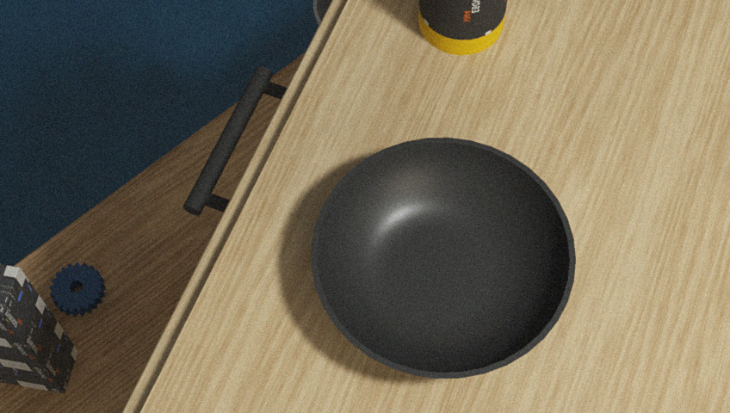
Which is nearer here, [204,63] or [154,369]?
[154,369]

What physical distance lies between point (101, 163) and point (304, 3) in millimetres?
429

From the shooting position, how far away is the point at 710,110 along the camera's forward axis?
644 millimetres

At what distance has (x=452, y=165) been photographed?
0.61 metres

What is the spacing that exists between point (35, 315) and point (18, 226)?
968 millimetres

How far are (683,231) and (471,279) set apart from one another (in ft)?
0.38

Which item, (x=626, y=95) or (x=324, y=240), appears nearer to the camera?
(x=324, y=240)

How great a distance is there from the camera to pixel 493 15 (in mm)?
638

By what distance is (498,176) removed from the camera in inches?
23.76

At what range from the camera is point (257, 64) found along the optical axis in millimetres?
1913

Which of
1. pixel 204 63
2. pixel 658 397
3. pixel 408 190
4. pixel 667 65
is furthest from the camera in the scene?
pixel 204 63

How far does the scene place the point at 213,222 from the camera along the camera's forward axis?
102.5 cm

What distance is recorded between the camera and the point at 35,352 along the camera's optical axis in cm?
87.7

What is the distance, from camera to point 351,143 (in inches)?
25.16

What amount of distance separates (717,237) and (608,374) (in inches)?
3.82

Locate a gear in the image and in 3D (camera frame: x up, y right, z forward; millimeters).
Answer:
(74, 280), at (-62, -243, 990)

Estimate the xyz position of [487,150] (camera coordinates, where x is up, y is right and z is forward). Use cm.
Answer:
(2.8, 6.2, 59.8)

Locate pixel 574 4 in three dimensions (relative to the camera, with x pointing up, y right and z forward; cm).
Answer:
(11.5, 12.0, 67.7)
